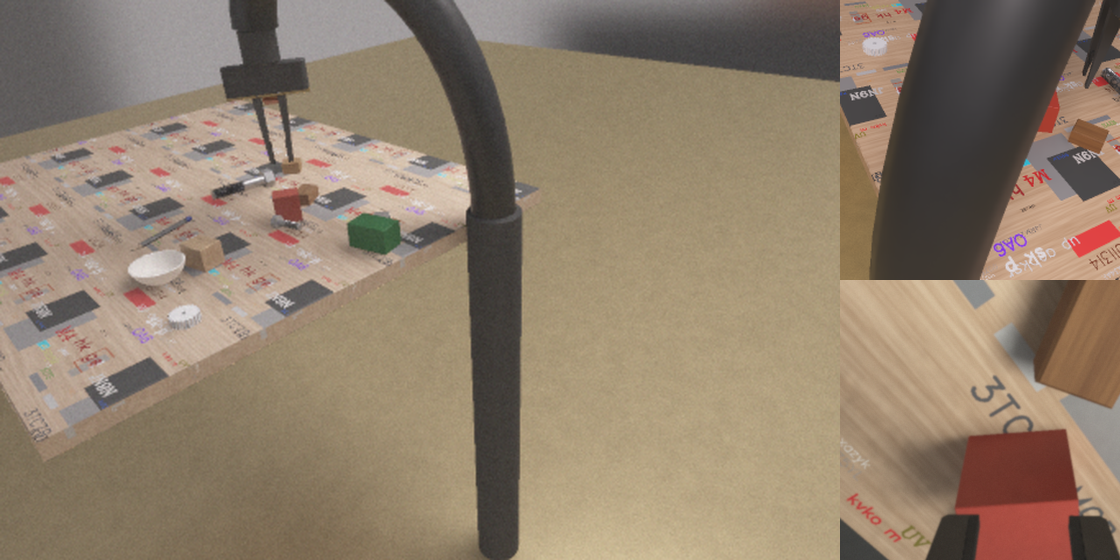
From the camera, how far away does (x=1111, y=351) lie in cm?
14.6

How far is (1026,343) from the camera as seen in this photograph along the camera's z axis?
6.76 inches

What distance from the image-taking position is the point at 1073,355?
0.148 m

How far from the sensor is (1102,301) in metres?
0.138

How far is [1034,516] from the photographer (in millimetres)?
154

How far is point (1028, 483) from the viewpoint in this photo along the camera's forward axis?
161 millimetres

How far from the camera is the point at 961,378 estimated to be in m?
0.182

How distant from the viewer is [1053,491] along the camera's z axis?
15.5 centimetres

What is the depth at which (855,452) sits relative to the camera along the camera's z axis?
0.676 ft
